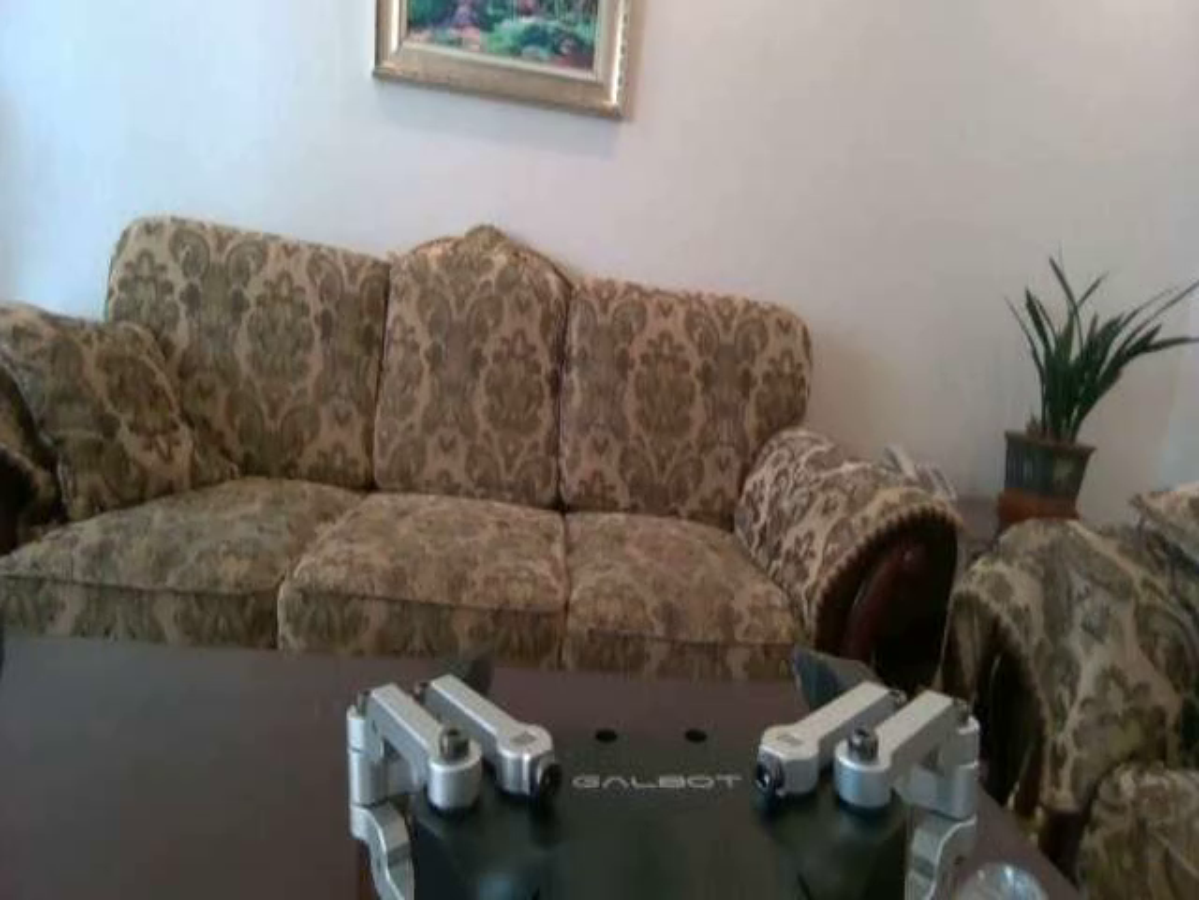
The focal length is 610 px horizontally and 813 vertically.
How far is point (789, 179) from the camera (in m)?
2.05
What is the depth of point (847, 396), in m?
2.15
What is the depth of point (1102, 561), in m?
1.03
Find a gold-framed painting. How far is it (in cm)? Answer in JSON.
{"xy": [538, 51], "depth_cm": 193.0}
